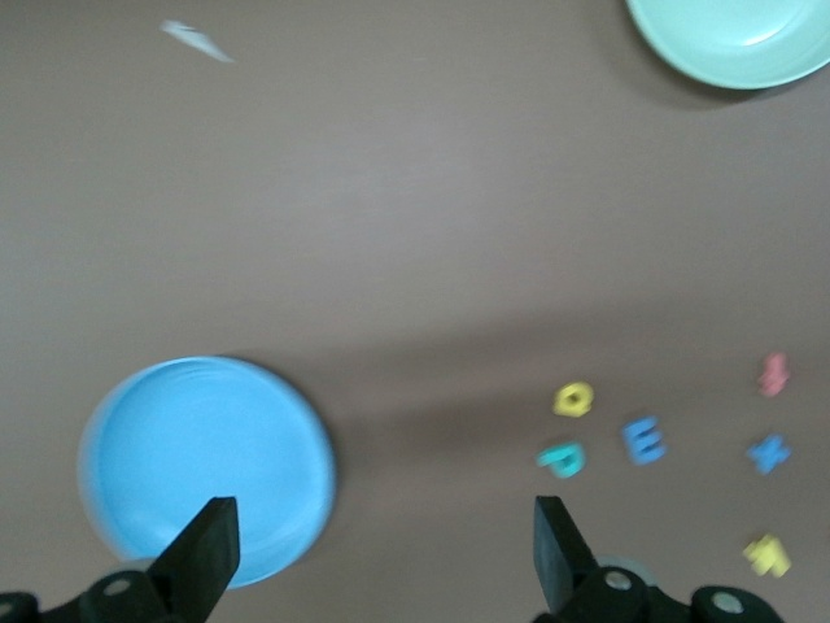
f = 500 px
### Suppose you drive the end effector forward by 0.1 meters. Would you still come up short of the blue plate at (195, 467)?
yep

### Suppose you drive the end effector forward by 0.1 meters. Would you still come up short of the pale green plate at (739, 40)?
yep

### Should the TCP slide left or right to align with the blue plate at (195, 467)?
left

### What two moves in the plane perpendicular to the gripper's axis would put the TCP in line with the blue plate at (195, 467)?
0.181 meters left / 0.089 meters down

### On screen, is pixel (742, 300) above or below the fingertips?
above

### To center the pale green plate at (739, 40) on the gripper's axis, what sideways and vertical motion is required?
0.258 meters right / 0.256 meters up

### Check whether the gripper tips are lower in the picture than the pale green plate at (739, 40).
yep

